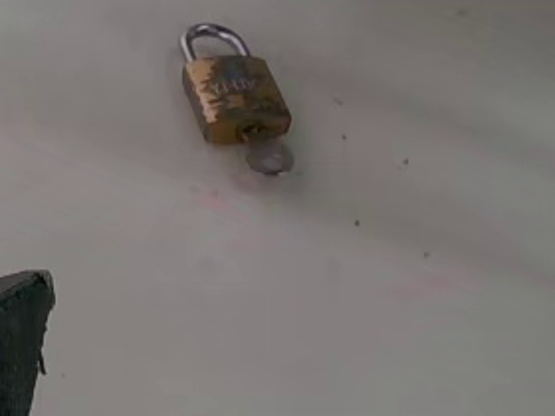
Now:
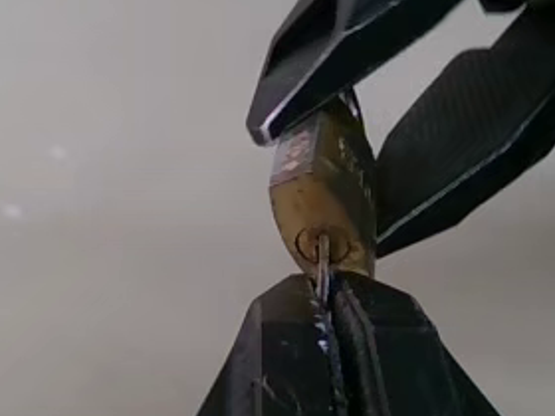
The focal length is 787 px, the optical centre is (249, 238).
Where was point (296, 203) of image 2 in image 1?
moved
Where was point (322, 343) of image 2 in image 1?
on the gripper
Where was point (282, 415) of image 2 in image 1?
on the gripper
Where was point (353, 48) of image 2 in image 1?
moved
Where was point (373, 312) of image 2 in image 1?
on the gripper
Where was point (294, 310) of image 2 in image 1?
on the gripper
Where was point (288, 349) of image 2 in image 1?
on the gripper
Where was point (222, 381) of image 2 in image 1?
on the gripper
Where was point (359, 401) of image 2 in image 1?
on the gripper
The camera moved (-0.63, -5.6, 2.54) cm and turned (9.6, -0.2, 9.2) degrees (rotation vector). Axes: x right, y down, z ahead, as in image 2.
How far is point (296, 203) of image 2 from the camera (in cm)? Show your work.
Match in image 1: it moved, so can't triangulate
Estimated depth ≈ 10.9 cm
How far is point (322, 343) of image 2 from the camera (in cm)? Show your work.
Match in image 1: it moves with the camera, so can't triangulate
Estimated depth ≈ 7.7 cm
